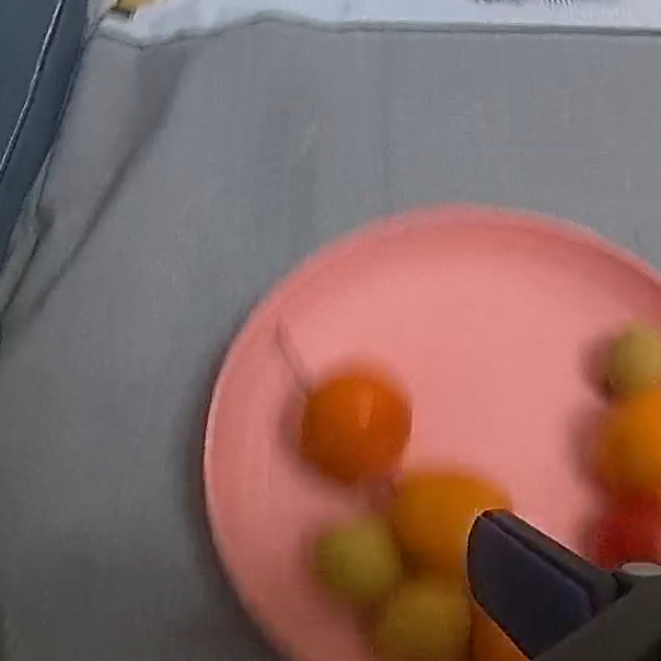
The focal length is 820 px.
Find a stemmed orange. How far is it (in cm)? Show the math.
Position in the image: (356, 425)
Endpoints: (334, 482), (375, 364)
Size in the image = sqrt((375 - 334)^2 + (482 - 364)^2) = 125 px
Actual size ≈ 4.3 cm
Depth = focal length * actual size / size in the image = 820 * 4.3 / 125 = 28.2 cm
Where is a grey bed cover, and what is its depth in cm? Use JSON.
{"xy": [559, 112], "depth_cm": 37.9}
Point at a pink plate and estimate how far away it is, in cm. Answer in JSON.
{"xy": [460, 265], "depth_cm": 31.7}
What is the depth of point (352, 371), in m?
0.28
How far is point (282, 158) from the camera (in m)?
0.38
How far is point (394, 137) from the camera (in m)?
0.38
